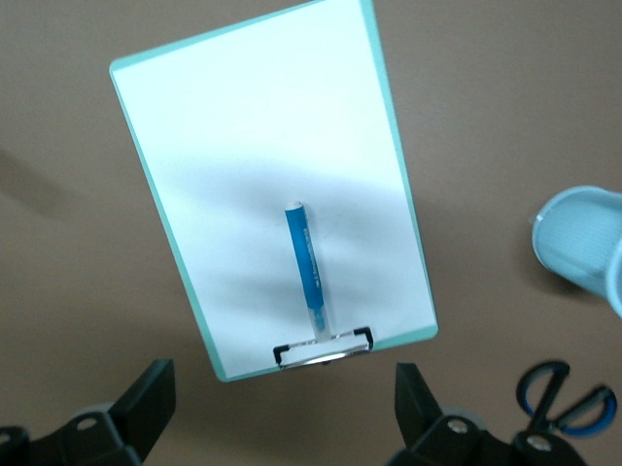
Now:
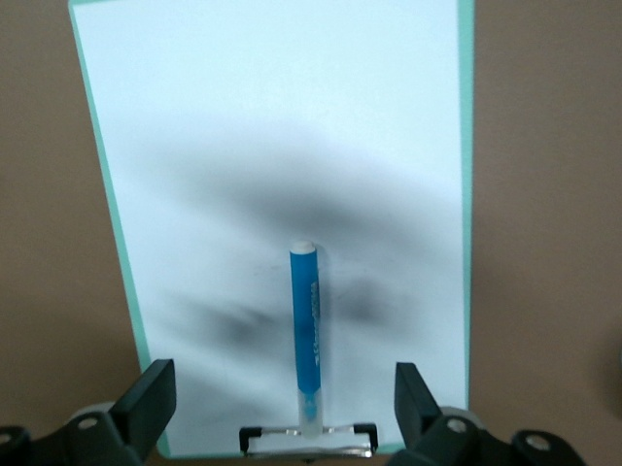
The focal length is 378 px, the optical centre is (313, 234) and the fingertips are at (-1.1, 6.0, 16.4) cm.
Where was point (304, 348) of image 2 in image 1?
[307, 277]
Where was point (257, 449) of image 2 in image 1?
[287, 360]
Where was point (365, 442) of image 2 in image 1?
[364, 340]
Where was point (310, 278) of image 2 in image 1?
[302, 226]
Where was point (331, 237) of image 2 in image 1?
[312, 195]
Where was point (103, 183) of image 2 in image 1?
[155, 205]
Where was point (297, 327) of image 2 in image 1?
[300, 263]
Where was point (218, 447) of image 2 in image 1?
[260, 364]
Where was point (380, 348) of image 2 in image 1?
[361, 268]
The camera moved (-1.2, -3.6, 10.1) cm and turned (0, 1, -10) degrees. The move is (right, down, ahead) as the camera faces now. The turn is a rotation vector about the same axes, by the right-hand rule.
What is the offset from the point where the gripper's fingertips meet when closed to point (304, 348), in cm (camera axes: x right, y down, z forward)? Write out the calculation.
Match in image 1: (307, 277)
Lens distortion: small
With the camera's turn undone = (307, 277) rotated by (0, -1, 10) degrees = (293, 275)
Parallax in y = 275 - 348 = -73 px
Pixels from centre = 275 - 234 = 41 px
Depth = (focal length × move down - pixels from centre × move ahead) / parallax = (378 × (-3.6) - 41 × 10.1) / (-73) = (-1360.8 - 414.1) / (-73) = -1774.9 / (-73) = 24.3 cm
Right of the camera = (x - centre x) × depth / focal length = (304 - 313) × 24.3 / 378 = -0.6 cm
Down from the camera = (y - centre y) × depth / focal length = (348 - 234) × 24.3 / 378 = 7.3 cm
From the fingertips = (right, down, depth) - fingertips = (-0.6, 7.3, 24.3) - (-1.1, 6.0, 16.4) = (0.5, 1.3, 7.9) cm
Between the fingers? no
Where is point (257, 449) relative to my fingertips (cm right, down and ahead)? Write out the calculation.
Match in image 1: (287, 360)
Lens distortion: small
With the camera's turn undone = (287, 360) rotated by (0, -1, 10) degrees = (259, 353)
Parallax in y = 353 - 449 = -96 px
Pixels from centre = 353 - 234 = 119 px
Depth = (focal length × move down - pixels from centre × move ahead) / parallax = (378 × (-3.6) - 119 × 10.1) / (-96) = (-1360.8 - 1201.9) / (-96) = -2562.7 / (-96) = 26.7 cm
Right of the camera = (x - centre x) × depth / focal length = (257 - 313) × 26.7 / 378 = -4.0 cm
Down from the camera = (y - centre y) × depth / focal length = (449 - 234) × 26.7 / 378 = 15.2 cm
From the fingertips = (right, down, depth) - fingertips = (-4.0, 15.2, 26.7) - (-1.1, 6.0, 16.4) = (-2.9, 9.2, 10.3) cm
Between the fingers? no
